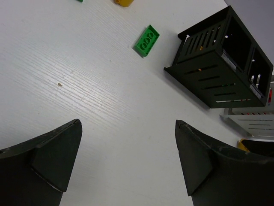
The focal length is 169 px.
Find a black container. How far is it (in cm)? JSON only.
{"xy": [223, 64], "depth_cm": 28.9}
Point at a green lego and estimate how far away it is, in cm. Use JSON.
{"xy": [146, 40], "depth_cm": 35.6}
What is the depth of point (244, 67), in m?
0.316
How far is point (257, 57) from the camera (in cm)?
35.9
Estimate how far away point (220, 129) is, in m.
0.478
